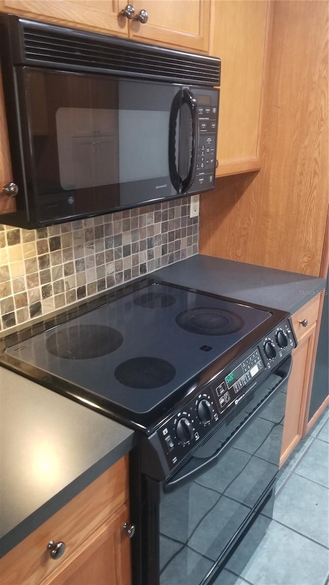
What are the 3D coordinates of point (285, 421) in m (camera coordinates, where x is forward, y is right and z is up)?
(1.91, 0.50, -0.53)

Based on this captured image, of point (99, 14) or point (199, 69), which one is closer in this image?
point (99, 14)

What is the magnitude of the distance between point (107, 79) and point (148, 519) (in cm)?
101

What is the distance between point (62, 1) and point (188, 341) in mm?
880

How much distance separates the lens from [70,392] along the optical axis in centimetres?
107

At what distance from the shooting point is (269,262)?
2008mm

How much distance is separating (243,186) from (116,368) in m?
1.13

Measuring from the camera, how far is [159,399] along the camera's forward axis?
1053mm

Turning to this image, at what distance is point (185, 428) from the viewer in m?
1.03

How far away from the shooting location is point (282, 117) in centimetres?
180

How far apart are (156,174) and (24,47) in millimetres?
486

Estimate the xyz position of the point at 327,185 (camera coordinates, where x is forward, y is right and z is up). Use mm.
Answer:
(1773, 621, 408)

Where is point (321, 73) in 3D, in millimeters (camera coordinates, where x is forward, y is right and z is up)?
(1678, 567, 791)

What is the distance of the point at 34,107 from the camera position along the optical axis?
938 millimetres

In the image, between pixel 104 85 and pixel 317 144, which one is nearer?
pixel 104 85

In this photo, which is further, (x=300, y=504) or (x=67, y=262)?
(x=300, y=504)

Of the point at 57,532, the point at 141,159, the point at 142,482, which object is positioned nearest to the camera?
the point at 57,532

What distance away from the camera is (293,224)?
190 centimetres

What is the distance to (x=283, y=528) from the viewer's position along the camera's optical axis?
1.83 m

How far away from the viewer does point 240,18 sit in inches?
60.5

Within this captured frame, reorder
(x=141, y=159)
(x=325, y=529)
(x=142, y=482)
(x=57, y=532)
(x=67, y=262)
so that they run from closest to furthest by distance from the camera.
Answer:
(x=57, y=532) < (x=142, y=482) < (x=141, y=159) < (x=67, y=262) < (x=325, y=529)

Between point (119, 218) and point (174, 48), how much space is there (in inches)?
23.9

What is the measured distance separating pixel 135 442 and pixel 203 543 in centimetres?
53
